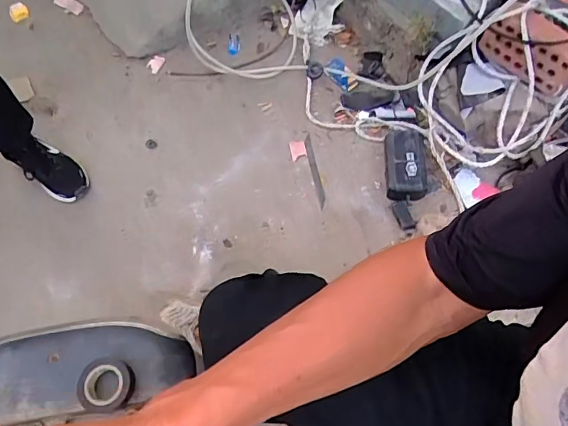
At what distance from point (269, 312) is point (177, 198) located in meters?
0.783

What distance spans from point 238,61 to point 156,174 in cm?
40.9

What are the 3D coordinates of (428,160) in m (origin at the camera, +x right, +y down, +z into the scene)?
(0.372, -0.135, 1.206)

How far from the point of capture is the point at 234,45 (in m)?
1.384

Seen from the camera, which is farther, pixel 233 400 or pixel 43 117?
pixel 43 117

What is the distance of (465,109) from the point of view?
1.131 m

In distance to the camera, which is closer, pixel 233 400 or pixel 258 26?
pixel 233 400

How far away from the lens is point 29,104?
1.235 metres

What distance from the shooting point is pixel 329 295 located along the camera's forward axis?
14.47 inches

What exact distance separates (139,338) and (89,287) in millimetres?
599

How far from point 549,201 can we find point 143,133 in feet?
3.682

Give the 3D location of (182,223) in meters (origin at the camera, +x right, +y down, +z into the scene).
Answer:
(-0.253, 0.026, 1.165)

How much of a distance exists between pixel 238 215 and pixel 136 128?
37.3cm

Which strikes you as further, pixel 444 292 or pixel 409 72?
pixel 409 72

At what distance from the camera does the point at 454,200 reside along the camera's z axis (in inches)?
45.40

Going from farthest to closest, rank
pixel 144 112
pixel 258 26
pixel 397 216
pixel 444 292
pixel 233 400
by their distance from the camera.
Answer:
pixel 258 26, pixel 144 112, pixel 397 216, pixel 444 292, pixel 233 400

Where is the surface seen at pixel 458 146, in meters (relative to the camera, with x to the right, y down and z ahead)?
(0.440, -0.169, 1.178)

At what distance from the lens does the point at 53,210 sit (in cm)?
118.8

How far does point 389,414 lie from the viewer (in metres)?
0.461

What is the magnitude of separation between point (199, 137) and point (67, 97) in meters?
0.352

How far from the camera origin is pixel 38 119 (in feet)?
3.985

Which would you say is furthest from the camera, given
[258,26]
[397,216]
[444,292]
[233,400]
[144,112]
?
[258,26]

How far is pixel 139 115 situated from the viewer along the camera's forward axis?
125.7 cm
